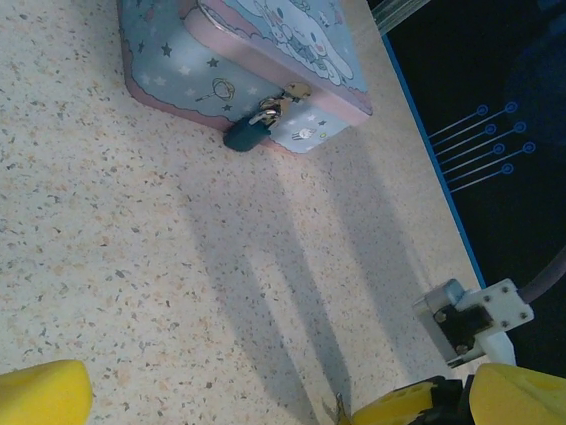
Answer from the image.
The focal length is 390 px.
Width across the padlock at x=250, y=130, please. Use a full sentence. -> The padlock at x=250, y=130 is approximately 21 millimetres in width.
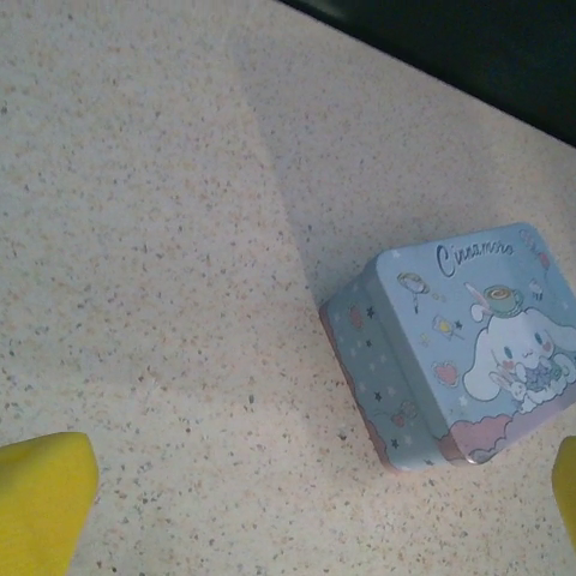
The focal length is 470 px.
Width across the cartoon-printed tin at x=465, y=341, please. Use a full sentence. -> The cartoon-printed tin at x=465, y=341 is approximately 127 millimetres in width.
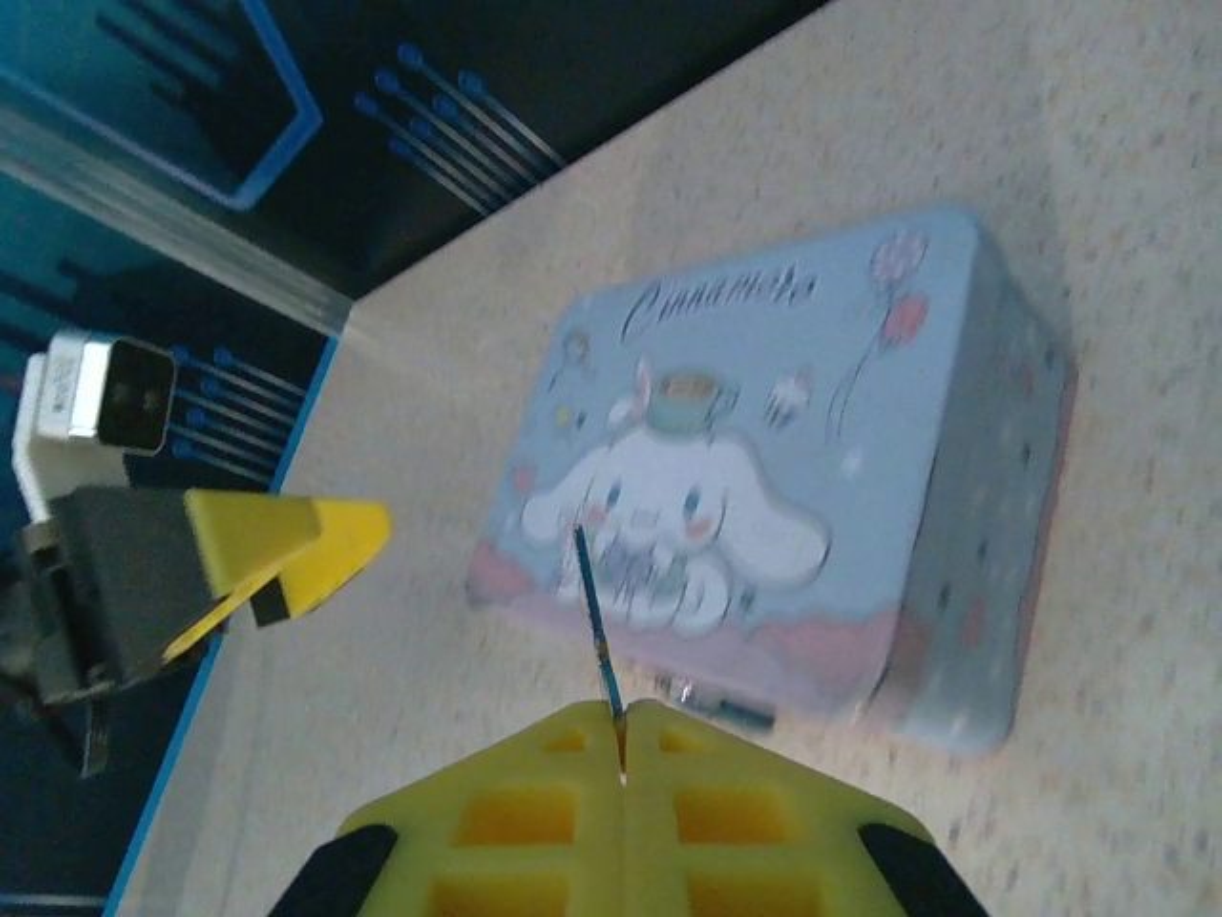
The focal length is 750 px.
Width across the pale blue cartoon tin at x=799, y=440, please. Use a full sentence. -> The pale blue cartoon tin at x=799, y=440 is approximately 127 millimetres in width.
